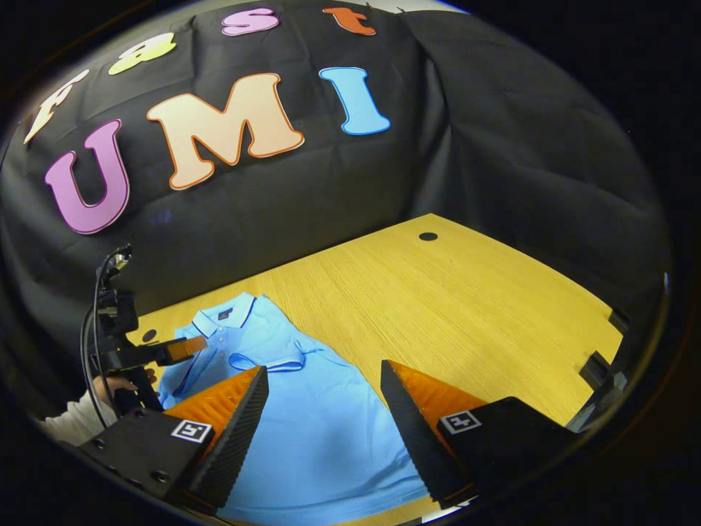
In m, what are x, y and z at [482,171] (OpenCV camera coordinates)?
(0.492, -0.375, 0.695)

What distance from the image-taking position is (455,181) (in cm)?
78.4

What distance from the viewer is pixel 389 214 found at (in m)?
0.753

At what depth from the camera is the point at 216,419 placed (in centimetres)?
6.9

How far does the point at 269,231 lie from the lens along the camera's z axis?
0.594 metres

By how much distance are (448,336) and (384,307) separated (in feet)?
0.457

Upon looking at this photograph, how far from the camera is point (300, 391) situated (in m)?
0.287

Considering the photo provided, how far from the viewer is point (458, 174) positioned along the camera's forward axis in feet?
2.530

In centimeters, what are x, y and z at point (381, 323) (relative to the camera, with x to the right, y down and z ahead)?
(5.7, 11.9, 39.9)

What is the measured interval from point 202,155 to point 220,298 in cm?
42.3

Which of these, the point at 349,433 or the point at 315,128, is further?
the point at 315,128

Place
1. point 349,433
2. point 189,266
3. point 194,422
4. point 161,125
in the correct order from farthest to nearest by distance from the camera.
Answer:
point 189,266 → point 161,125 → point 349,433 → point 194,422

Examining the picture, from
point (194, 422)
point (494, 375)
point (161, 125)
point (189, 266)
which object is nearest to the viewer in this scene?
point (194, 422)

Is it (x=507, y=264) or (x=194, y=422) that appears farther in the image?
(x=507, y=264)

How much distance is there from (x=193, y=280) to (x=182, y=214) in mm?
214

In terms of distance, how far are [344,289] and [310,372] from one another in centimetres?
23.0

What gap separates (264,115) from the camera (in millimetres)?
449

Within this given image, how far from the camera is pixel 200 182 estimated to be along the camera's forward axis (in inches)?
17.58

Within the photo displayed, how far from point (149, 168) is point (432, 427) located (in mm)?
671

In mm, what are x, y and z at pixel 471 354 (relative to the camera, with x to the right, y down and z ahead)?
(191, 155, 300)

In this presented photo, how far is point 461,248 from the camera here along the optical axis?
573mm

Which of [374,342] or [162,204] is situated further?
[162,204]

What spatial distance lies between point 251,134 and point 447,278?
1.961 ft
